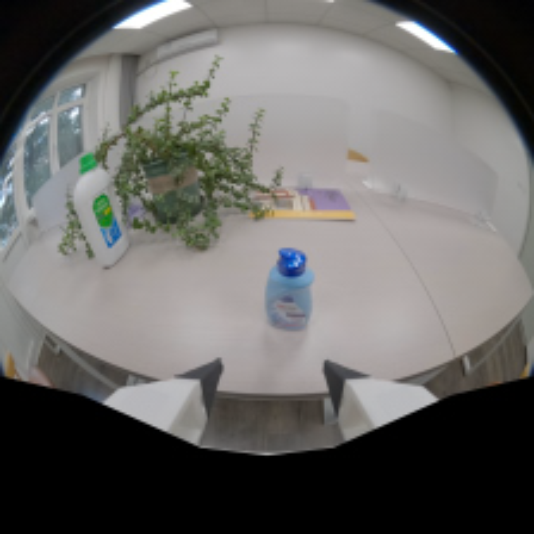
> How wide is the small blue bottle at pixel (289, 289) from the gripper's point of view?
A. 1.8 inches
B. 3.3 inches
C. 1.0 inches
A. 1.8 inches
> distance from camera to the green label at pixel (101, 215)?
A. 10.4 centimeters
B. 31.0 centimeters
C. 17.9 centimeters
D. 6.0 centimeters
B. 31.0 centimeters
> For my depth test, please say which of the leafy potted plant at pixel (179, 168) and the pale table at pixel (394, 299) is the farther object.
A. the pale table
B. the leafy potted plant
B. the leafy potted plant
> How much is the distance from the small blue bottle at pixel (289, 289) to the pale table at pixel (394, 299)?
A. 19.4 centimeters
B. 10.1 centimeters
A. 19.4 centimeters
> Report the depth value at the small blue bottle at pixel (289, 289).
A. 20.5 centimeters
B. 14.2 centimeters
A. 20.5 centimeters
